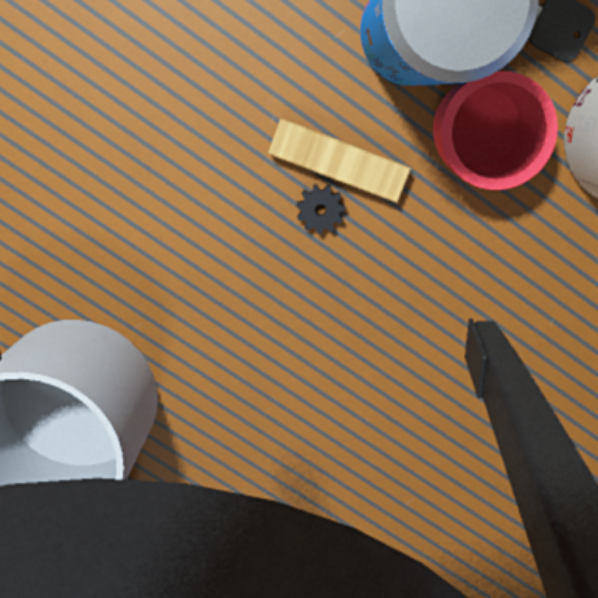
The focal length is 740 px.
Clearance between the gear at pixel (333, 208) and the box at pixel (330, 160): 0.2 in
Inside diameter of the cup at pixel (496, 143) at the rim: 1.7 in
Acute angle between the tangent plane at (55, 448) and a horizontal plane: 0°
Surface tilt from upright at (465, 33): 90°
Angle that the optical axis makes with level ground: 74°
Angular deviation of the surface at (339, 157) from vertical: 90°
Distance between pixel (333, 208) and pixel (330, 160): 1.0 in
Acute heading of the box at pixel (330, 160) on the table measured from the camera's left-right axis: 20°
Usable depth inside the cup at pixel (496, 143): 1.5 in
